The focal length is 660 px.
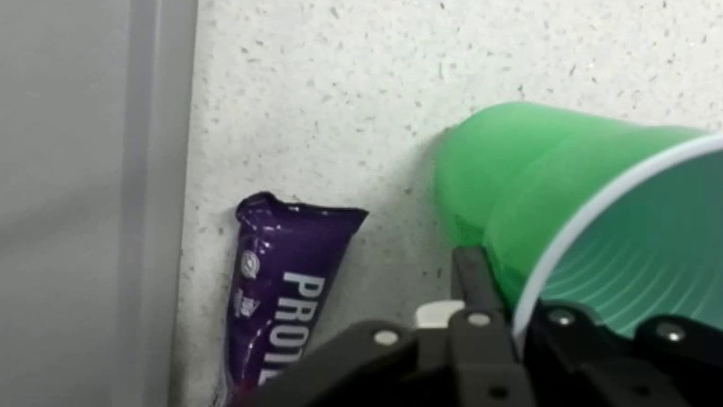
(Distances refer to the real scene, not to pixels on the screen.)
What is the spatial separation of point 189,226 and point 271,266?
0.04 metres

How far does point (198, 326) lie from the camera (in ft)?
0.82

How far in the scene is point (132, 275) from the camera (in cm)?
23.3

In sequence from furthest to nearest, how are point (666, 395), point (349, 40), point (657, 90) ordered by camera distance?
1. point (657, 90)
2. point (349, 40)
3. point (666, 395)

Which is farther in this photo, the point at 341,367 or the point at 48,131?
the point at 48,131

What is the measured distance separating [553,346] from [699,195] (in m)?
0.09

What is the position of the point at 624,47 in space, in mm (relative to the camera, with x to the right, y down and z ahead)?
(105, -62, 264)

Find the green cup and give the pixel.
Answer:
(660, 213)

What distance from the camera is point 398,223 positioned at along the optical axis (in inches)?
10.26

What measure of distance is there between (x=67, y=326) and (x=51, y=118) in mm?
74

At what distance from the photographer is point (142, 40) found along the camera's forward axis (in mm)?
208

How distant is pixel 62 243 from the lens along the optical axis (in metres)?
0.23

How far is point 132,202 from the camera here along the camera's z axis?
22.5 cm

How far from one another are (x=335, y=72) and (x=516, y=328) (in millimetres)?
133

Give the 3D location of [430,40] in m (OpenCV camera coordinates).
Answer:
(0.025, -0.059, 0.241)

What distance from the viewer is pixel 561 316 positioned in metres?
0.13

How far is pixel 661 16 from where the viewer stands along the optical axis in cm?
26.4
